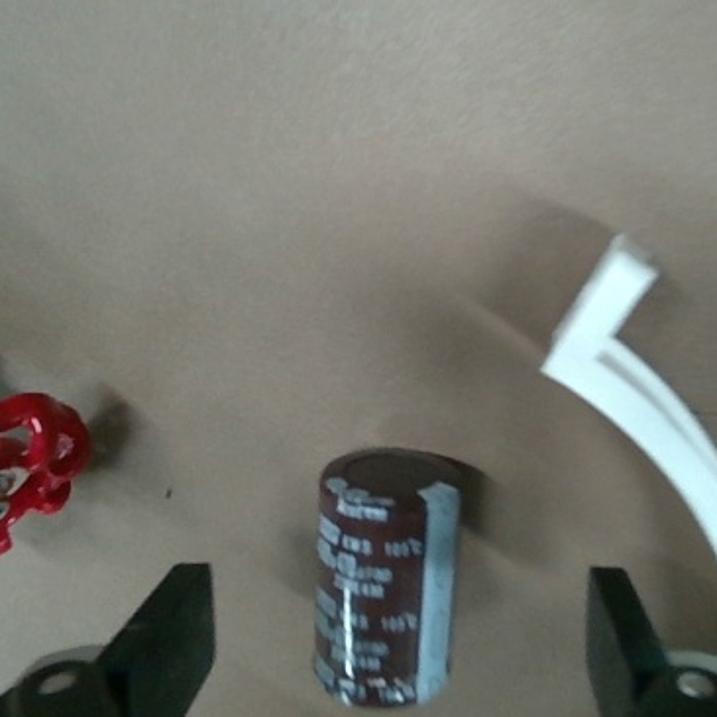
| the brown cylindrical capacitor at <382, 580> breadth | 2.7 centimetres |
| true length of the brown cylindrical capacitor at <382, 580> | 5.3 centimetres |
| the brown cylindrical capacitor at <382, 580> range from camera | 14.9 centimetres |
